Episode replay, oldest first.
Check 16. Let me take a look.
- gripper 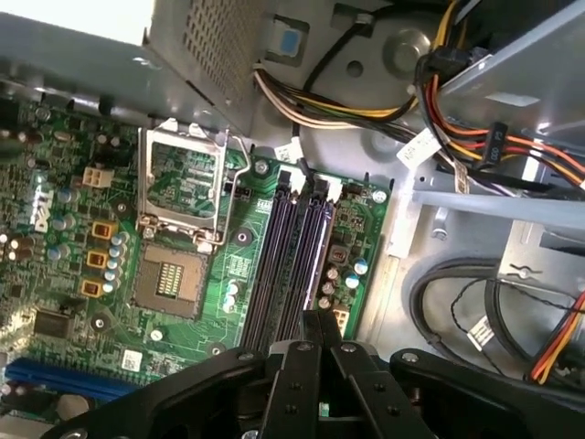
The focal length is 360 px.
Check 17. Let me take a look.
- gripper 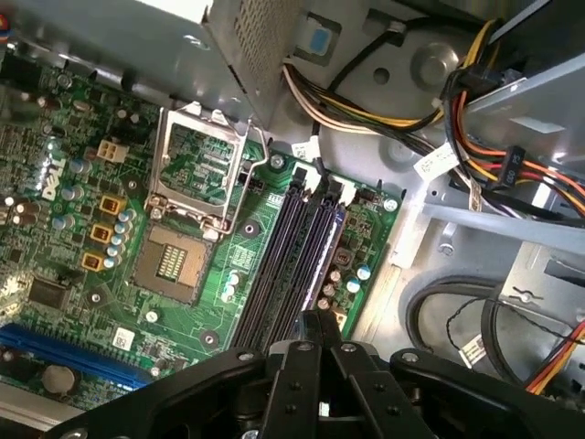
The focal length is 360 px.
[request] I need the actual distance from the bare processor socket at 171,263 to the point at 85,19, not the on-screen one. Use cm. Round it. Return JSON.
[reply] {"answer_cm": 14}
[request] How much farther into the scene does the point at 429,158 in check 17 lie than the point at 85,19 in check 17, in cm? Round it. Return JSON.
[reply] {"answer_cm": 9}
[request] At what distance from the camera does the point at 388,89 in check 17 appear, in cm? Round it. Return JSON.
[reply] {"answer_cm": 22}
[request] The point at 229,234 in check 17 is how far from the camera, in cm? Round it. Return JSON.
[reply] {"answer_cm": 22}
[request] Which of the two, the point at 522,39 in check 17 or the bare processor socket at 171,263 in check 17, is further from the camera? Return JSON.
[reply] {"answer": "bare processor socket at 171,263 in check 17"}
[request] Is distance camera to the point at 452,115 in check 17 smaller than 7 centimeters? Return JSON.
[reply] {"answer": false}
